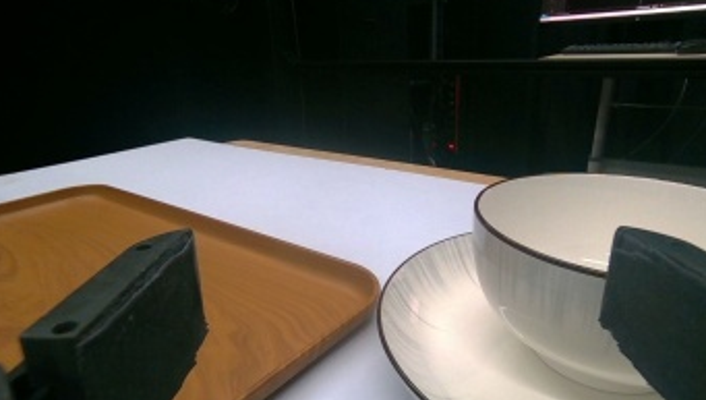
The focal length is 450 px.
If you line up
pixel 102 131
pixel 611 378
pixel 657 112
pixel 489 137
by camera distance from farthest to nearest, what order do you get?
1. pixel 489 137
2. pixel 657 112
3. pixel 102 131
4. pixel 611 378

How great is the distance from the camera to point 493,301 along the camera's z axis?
169 millimetres

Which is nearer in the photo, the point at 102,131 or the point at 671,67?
the point at 671,67

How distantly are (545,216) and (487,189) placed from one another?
41 mm

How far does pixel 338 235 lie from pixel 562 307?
22.0 cm

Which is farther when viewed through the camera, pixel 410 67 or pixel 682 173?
pixel 682 173

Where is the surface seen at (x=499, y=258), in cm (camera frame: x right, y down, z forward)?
(5.1, 2.0, 15.6)

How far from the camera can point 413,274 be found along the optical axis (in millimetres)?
226

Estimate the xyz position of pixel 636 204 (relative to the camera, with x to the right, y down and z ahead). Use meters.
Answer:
(0.137, 0.002, 0.214)

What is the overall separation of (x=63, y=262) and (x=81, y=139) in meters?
1.000

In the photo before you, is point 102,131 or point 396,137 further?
point 396,137

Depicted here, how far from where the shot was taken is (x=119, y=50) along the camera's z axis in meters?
1.206

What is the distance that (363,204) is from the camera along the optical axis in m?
0.411

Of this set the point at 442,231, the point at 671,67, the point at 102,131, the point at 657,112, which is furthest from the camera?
the point at 657,112

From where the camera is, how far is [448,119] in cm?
204.8

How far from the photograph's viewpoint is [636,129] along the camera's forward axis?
1.525 meters

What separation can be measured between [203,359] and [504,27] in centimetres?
166.1

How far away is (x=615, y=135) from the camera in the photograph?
1576 millimetres

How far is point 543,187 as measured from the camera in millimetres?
220

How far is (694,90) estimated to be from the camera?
139.6 centimetres

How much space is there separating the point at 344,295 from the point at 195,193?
265 mm

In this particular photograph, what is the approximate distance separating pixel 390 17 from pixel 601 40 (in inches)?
27.75

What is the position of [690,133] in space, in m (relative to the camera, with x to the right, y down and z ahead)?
(1.079, -0.212, 1.421)
